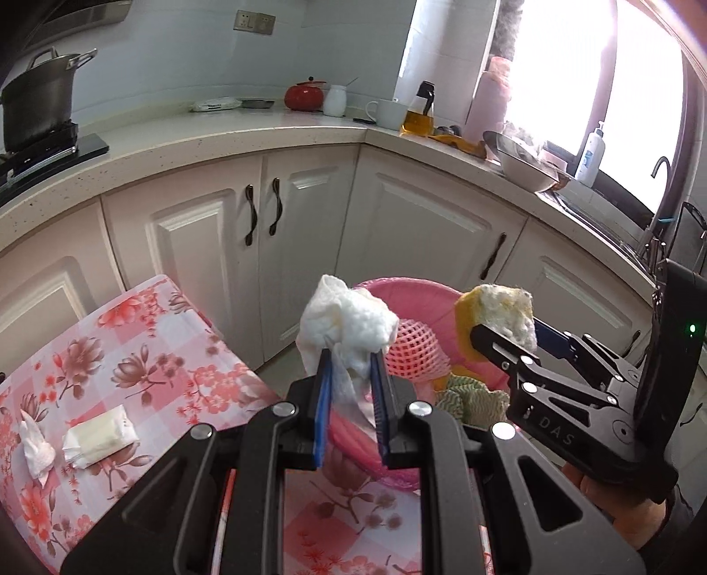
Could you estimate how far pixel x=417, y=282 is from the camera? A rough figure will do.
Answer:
About 35 cm
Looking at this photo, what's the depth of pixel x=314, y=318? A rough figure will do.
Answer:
About 12 cm
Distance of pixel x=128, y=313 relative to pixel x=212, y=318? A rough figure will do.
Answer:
About 26 cm
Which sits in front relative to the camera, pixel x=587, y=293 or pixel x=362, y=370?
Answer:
Pixel x=362, y=370
